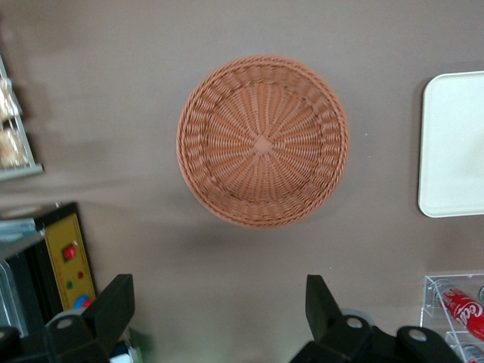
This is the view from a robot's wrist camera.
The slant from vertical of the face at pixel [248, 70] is 29°.
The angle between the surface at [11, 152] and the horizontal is 9°.
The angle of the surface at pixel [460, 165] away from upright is 90°.
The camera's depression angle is 79°.
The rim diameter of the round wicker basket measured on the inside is 27.4 cm.
